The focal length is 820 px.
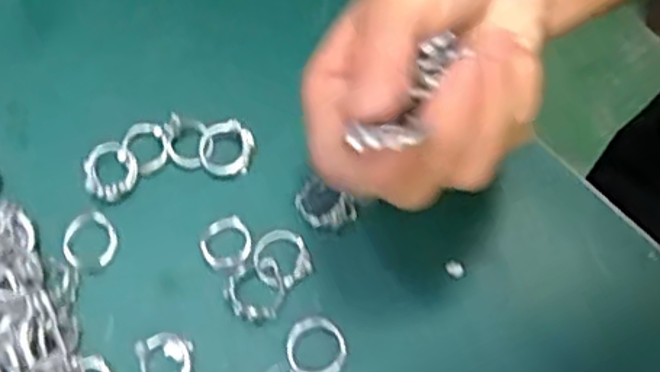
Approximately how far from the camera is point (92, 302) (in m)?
0.324

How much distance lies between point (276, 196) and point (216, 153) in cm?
3.1

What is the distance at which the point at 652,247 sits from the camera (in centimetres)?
30.8

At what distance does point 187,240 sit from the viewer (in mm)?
330

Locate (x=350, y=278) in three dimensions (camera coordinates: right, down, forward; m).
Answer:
(0.008, 0.035, 0.314)

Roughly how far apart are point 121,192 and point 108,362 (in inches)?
2.68

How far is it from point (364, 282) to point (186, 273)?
0.072 meters

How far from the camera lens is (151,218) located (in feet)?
1.100

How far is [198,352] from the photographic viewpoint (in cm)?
31.3

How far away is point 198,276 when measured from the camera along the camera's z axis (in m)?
0.326

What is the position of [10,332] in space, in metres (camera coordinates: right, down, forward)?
(-0.113, 0.052, 0.293)

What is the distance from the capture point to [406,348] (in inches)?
11.97

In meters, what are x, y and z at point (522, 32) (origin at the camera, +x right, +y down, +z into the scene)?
(0.064, -0.051, 0.270)

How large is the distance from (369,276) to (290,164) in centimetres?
5.8

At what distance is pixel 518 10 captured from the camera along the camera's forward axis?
27.0cm

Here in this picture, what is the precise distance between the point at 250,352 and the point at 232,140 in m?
0.087

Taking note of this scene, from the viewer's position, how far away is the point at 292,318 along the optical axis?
31.1cm
